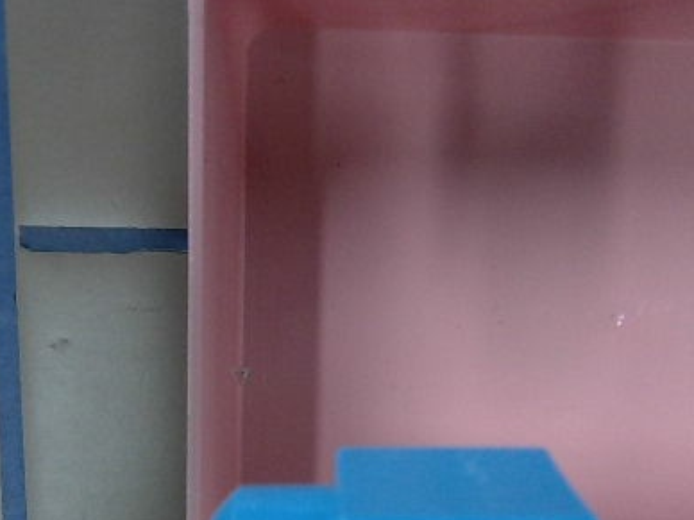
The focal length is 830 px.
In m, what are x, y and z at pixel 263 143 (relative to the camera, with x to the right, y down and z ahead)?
(-0.033, -0.045, 0.327)

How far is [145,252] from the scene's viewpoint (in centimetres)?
33.1

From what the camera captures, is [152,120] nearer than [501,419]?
Yes

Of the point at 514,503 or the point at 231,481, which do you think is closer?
the point at 514,503

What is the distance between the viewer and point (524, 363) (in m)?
0.346

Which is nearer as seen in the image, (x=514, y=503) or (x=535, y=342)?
(x=514, y=503)

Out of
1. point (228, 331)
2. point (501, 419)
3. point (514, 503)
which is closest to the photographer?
point (514, 503)

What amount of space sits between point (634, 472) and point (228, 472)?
17.6cm

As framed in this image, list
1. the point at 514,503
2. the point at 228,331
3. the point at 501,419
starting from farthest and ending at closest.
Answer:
the point at 501,419, the point at 228,331, the point at 514,503

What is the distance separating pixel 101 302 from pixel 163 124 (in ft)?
0.249

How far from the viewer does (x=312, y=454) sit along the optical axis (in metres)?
0.343

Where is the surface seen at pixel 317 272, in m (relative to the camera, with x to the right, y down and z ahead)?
(-0.012, 0.005, 0.335)

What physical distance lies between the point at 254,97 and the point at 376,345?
0.110 m

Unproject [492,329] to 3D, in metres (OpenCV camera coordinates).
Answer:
(0.060, 0.029, 0.343)

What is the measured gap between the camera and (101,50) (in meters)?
0.321

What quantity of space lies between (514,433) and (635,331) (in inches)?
2.60

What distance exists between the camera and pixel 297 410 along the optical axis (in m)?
0.341

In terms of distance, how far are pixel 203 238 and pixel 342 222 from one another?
0.110 meters

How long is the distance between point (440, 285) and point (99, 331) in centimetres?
14.0

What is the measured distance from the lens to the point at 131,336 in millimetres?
335

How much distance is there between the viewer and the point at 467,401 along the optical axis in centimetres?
34.6

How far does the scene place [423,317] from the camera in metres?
0.340

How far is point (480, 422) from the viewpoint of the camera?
34.7 centimetres
